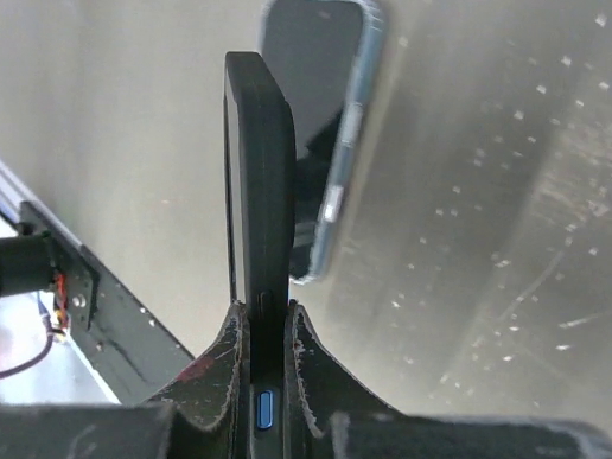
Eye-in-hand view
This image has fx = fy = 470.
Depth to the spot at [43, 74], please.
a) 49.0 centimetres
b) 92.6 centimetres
a
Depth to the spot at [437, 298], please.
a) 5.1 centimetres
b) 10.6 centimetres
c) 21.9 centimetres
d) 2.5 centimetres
c
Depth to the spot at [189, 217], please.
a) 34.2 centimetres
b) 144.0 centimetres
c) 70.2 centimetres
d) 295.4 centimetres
a
